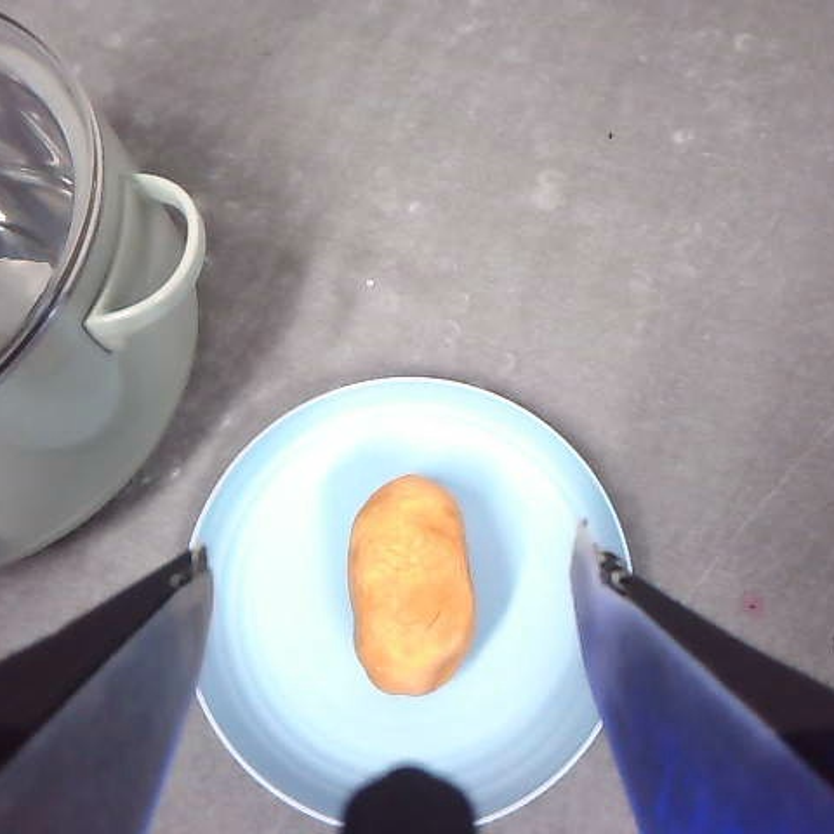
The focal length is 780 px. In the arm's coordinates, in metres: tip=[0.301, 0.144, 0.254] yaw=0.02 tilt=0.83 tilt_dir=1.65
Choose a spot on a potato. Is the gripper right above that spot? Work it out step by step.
Potato: at (400, 551)
Where the gripper would land: (421, 711)
Offset right in the image ≈ -0.007 m
Offset up in the image ≈ 0.054 m
Image right, in the arm's axes = (cos(yaw), sin(yaw)) = (cos(0.02), sin(0.02)) = (1.000, 0.020)
Image up, in the arm's axes = (-sin(yaw), cos(yaw)) = (-0.020, 1.000)
Move = offset right × image right + offset up × image up = -0.007 × (1.000, 0.020) + 0.054 × (-0.020, 1.000) = (-0.008, 0.054) m
Goal = tip + move = (0.301, 0.144) + (-0.008, 0.054) = (0.293, 0.198) m
Length of the move = √((-0.008)² + 0.054²) = 0.055 m
Lined up (within 0.02 m)? 0.055 ≥ 0.02, so no
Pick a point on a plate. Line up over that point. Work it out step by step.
Plate: at (287, 695)
Where the gripper would land: (421, 711)
Offset right in the image ≈ -0.009 m
Offset up in the image ≈ -0.027 m (as if seen from straight overhead; perspective puts the point's pixel above the landing spot)
Image right, in the arm's axes = (cos(yaw), sin(yaw)) = (cos(0.02), sin(0.02)) = (1.000, 0.020)
Image up, in the arm's axes = (-sin(yaw), cos(yaw)) = (-0.020, 1.000)
Move = offset right × image right + offset up × image up = -0.009 × (1.000, 0.020) + (-0.027) × (-0.020, 1.000) = (-0.008, -0.027) m
Goal = tip + move = (0.301, 0.144) + (-0.008, -0.027) = (0.293, 0.117) m
Length of the move = √((-0.008)² + (-0.027)²) = 0.028 m
Lined up to begin with (within 0.02 m)? 0.028 ≥ 0.02, so no
